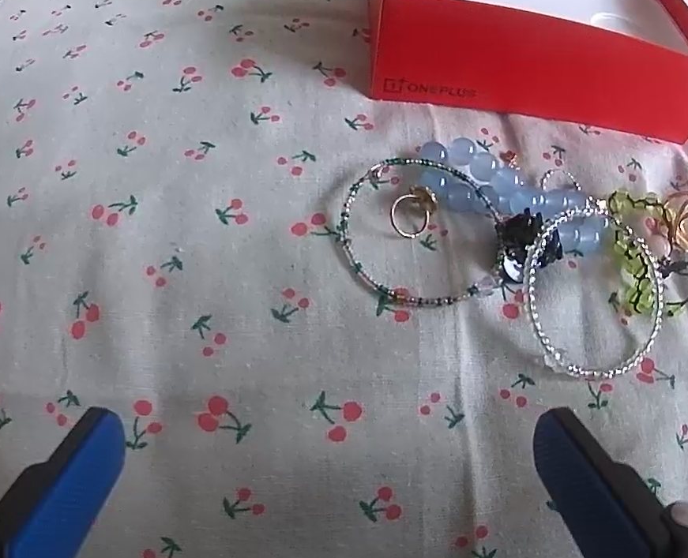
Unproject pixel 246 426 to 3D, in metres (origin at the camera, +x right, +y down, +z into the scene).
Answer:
(-0.030, 0.046, 0.143)

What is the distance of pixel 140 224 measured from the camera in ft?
0.563

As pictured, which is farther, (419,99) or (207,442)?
(419,99)

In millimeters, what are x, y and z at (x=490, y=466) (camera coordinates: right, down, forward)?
(46, 58, 138)

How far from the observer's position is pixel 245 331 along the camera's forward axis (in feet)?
0.520

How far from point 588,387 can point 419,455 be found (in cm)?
6.5

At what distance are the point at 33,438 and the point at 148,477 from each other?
47 mm

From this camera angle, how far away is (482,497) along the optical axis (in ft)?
0.436

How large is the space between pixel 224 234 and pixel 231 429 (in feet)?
0.234

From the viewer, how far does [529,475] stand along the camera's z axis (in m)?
0.136

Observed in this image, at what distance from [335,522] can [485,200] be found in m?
0.125

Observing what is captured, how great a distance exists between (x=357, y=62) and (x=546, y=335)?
14.9 centimetres

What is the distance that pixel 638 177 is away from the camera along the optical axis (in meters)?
0.196

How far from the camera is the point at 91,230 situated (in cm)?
17.0

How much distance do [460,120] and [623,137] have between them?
0.088 meters

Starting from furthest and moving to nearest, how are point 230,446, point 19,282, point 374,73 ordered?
point 374,73, point 19,282, point 230,446

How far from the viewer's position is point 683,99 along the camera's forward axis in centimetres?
18.3

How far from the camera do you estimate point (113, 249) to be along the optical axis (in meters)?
0.167

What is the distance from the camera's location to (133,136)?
0.190m

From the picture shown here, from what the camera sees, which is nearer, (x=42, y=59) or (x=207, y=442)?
(x=207, y=442)

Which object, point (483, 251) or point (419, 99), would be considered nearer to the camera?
point (483, 251)

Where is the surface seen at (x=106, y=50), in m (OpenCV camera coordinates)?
(-0.123, -0.120, 0.212)

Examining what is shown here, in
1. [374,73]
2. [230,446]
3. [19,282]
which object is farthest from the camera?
[374,73]
